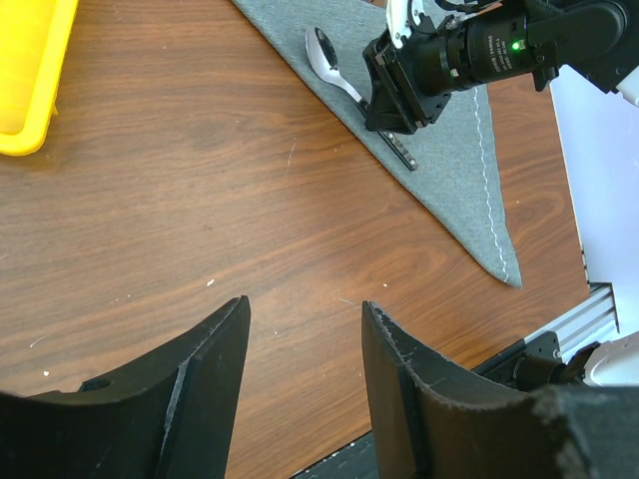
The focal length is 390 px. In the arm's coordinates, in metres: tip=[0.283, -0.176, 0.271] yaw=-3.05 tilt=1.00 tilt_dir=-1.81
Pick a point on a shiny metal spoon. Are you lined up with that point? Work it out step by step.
Shiny metal spoon: at (320, 50)
Going straight down, the gripper lands at: (193, 287)
Error right in the picture ≈ 0.120 m
Error up in the picture ≈ 0.258 m
Picture right, in the arm's axes = (cos(yaw), sin(yaw)) = (cos(-3.05), sin(-3.05)) = (-0.996, -0.091)
Picture up, in the arm's axes = (-sin(yaw), cos(yaw)) = (0.091, -0.996)
Move = error right × picture right + error up × picture up = 0.120 × (-0.996, -0.091) + 0.258 × (0.091, -0.996) = (-0.096, -0.268) m
New position = tip + move = (0.283, -0.176) + (-0.096, -0.268) = (0.187, -0.444) m
Length of the move = √((-0.096)² + (-0.268)²) = 0.285 m
Lined up (within 0.02 m)? 0.285 ≥ 0.02, so no
